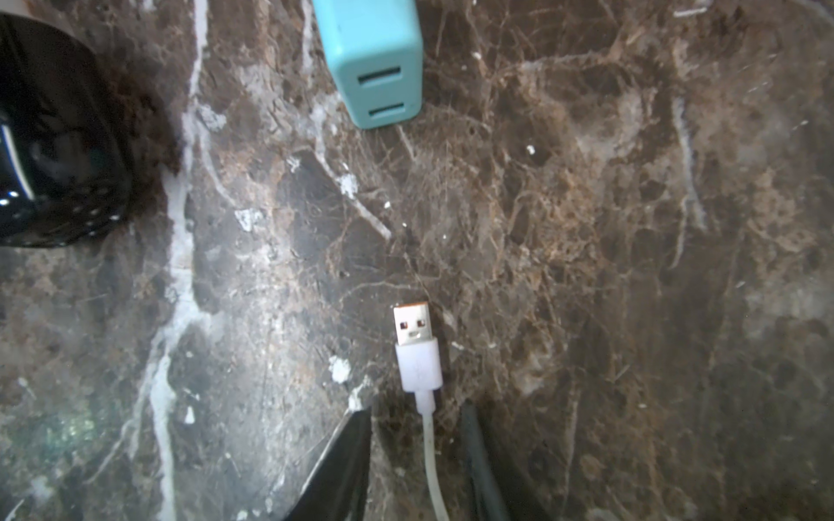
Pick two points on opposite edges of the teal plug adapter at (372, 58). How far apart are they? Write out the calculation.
Physical size ≈ 2.5 cm
Endpoints: (328, 67), (422, 48)
Size in pixels = √((422 - 328)² + (67 - 48)²) = 96 px
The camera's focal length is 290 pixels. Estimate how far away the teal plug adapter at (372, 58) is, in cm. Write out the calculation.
Distance from the camera = focal length × physical size / size in pixels = 290 × 2.5 / 96 = 7.6 cm
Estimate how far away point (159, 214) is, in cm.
11.1
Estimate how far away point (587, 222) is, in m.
0.109
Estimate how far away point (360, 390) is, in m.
0.107
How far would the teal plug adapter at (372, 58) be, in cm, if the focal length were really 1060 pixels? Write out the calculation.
Distance from the camera = focal length × physical size / size in pixels = 1060 × 2.5 / 96 = 27.6 cm
